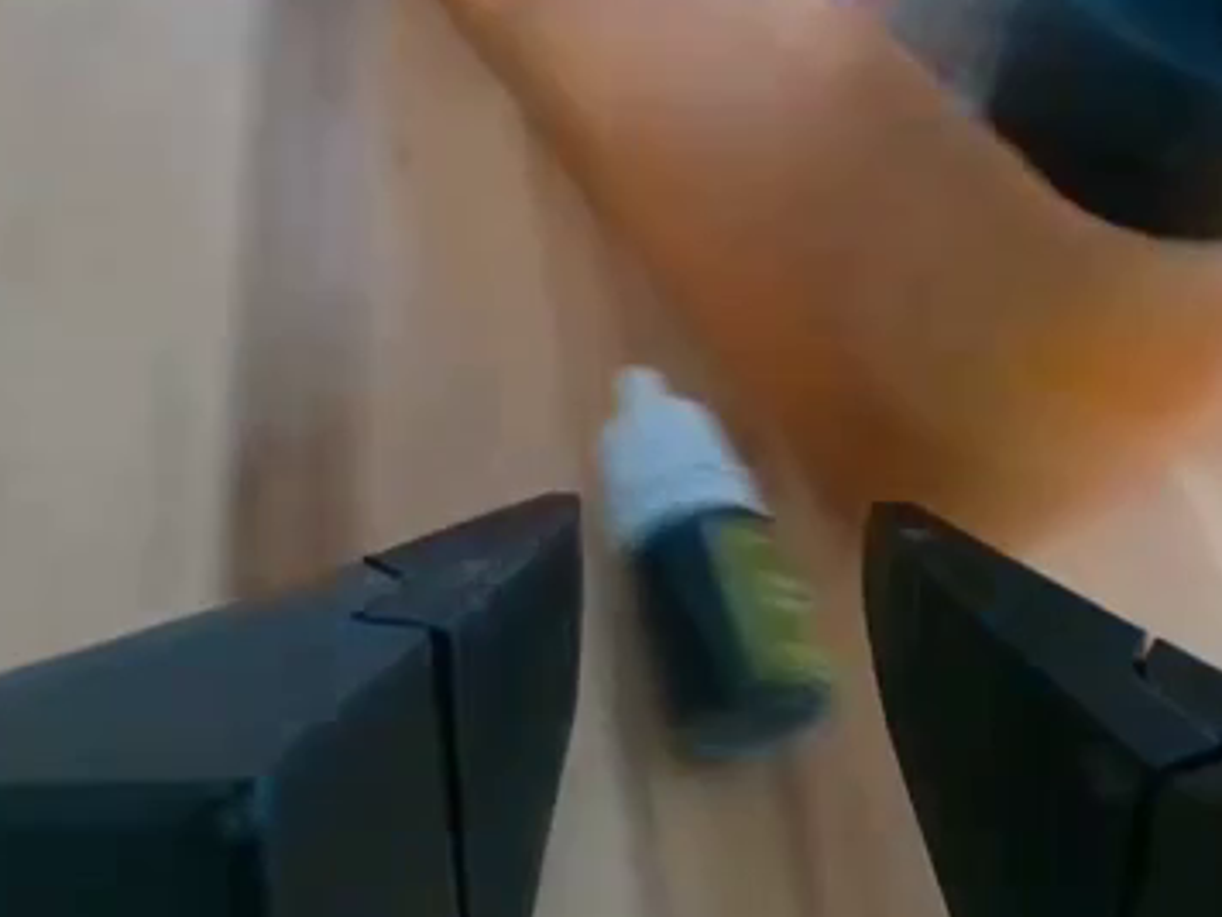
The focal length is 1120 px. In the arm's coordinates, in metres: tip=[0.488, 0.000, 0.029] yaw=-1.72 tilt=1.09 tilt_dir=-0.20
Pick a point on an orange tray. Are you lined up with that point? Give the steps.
Orange tray: pixel (887, 248)
Spot straight below the gripper: (713, 641)
Error right in the picture ≈ 0.019 m
Error up in the picture ≈ 0.037 m
Picture right, in the arm's axes = (cos(yaw), sin(yaw)) = (cos(-1.72), sin(-1.72)) = (-0.149, -0.989)
Picture up, in the arm's axes = (-sin(yaw), cos(yaw)) = (0.989, -0.149)
Move = error right · picture right + error up · picture up = 0.019 · (-0.149, -0.989) + 0.037 · (0.989, -0.149) = (0.034, -0.024) m
New position = tip + move = (0.488, 0.000) + (0.034, -0.024) = (0.522, -0.024) m
Length of the move = √(0.034² + (-0.024)²) = 0.042 m
Lined up (within 0.02 m)? 0.042 ≥ 0.02, so no
